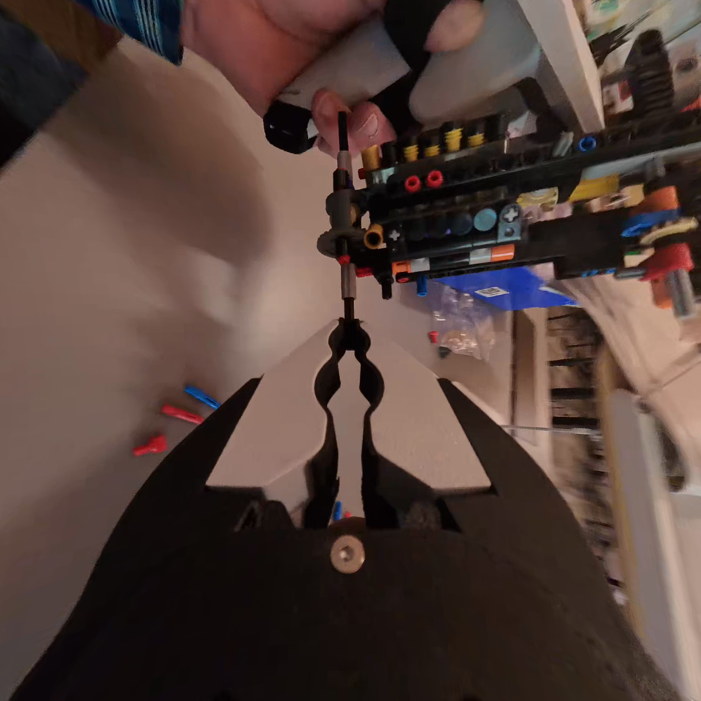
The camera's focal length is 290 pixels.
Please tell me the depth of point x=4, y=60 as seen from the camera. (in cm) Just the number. 20.7
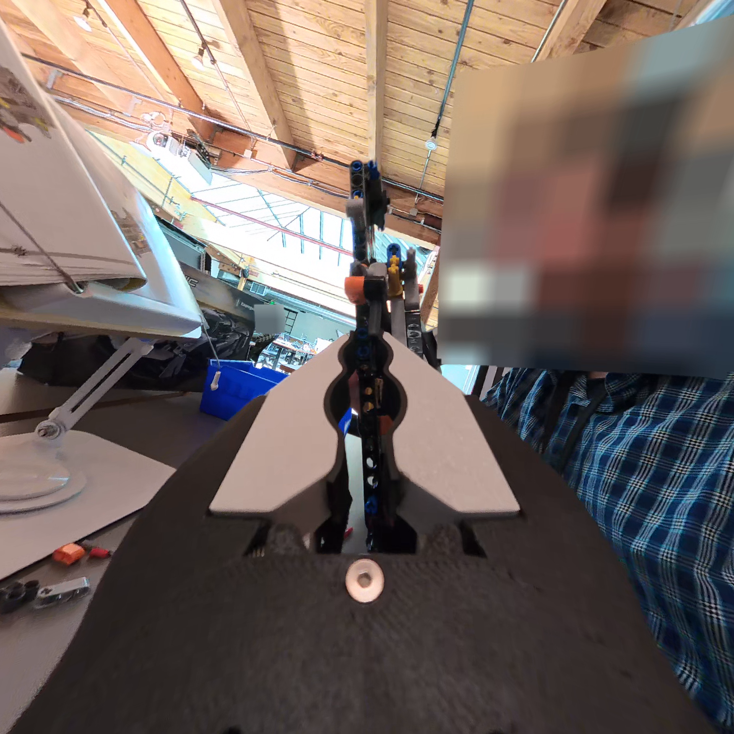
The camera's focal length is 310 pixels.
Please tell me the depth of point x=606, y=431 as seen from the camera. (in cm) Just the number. 29.3
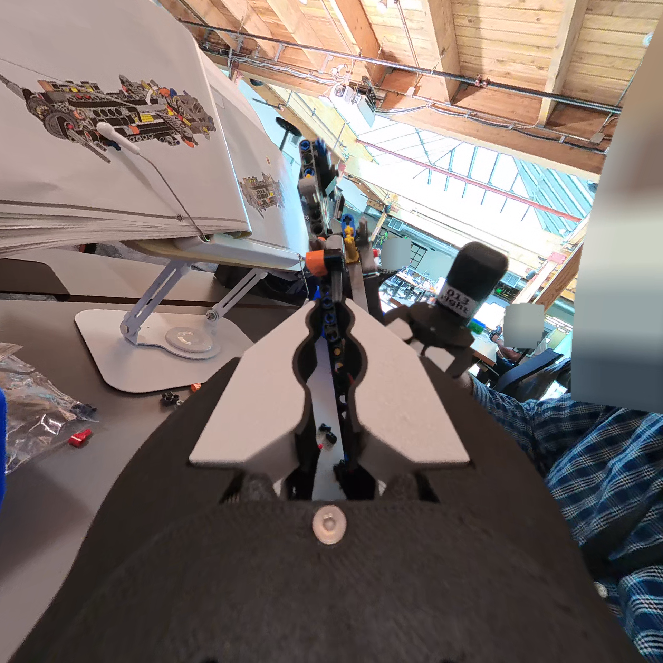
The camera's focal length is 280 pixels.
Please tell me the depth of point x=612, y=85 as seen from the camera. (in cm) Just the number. 274.5
